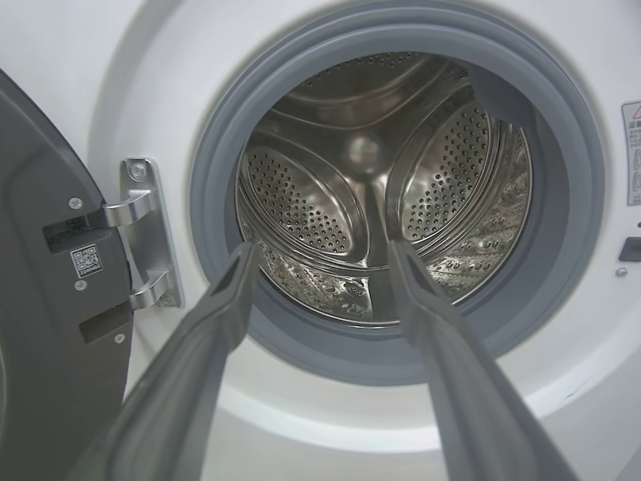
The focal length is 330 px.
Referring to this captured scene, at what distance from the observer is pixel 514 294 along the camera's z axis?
0.325m

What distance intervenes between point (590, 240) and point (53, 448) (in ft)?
1.479

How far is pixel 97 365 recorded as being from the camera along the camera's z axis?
25.9 cm

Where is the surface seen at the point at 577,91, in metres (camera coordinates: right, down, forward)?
(0.181, -0.104, 0.219)

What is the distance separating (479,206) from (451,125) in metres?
0.171

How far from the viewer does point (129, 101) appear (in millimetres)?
246

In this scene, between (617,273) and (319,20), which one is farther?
(617,273)

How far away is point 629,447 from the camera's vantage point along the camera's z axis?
1.159 feet

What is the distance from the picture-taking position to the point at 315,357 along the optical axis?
35.0 centimetres

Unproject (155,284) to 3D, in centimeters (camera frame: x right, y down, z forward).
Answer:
(-14.5, 3.9, 29.5)

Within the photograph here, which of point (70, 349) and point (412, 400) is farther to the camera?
point (412, 400)

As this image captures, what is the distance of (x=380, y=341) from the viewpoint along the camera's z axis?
395 mm

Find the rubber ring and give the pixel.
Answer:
(565, 201)

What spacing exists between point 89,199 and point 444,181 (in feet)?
1.955

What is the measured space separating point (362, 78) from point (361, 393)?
0.486m

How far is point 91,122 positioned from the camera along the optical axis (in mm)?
240

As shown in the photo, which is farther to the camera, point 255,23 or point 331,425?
point 331,425

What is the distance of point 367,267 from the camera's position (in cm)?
74.5
